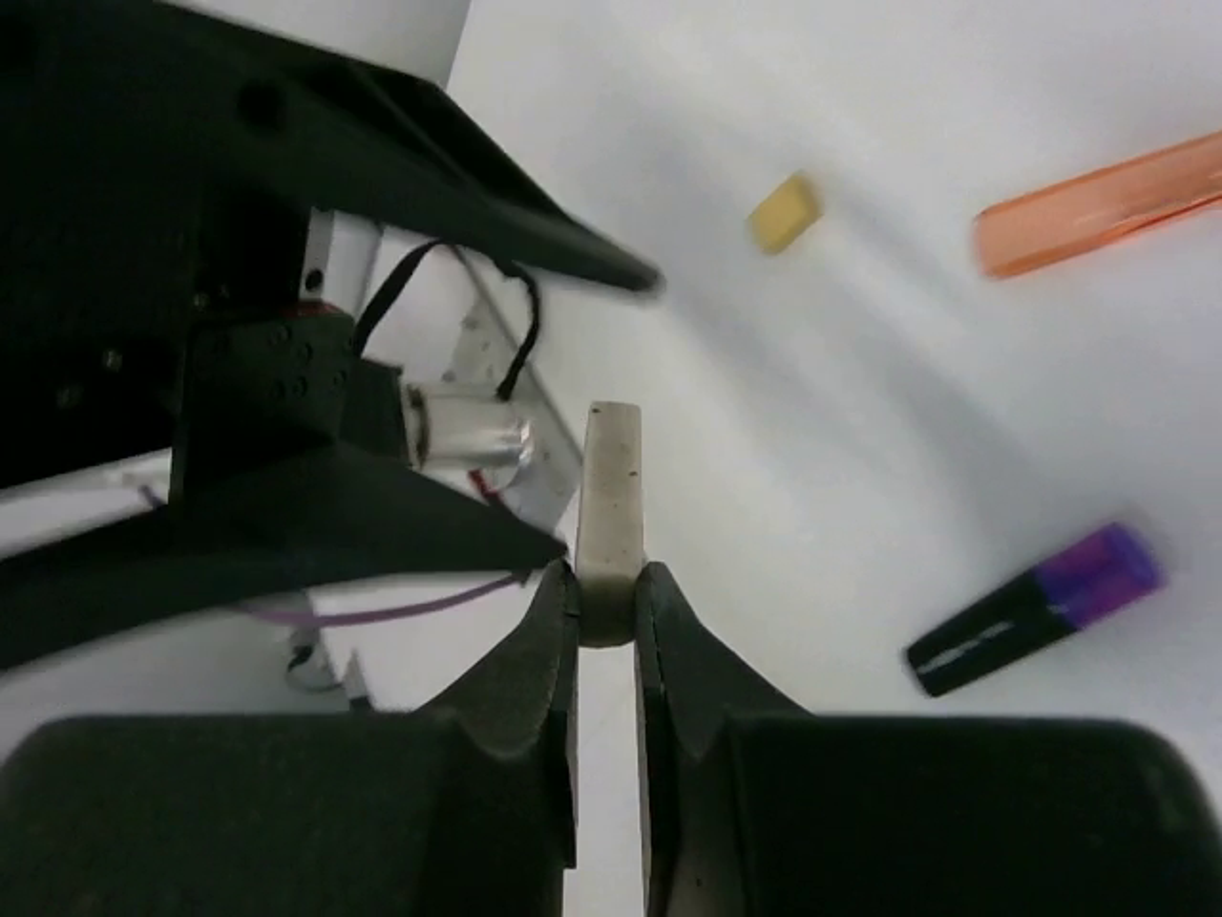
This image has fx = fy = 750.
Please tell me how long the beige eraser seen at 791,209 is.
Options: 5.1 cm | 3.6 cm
3.6 cm
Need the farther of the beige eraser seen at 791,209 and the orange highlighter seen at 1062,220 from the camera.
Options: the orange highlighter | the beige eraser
the beige eraser
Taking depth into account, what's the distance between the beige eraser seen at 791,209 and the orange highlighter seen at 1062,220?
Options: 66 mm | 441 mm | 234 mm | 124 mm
124 mm
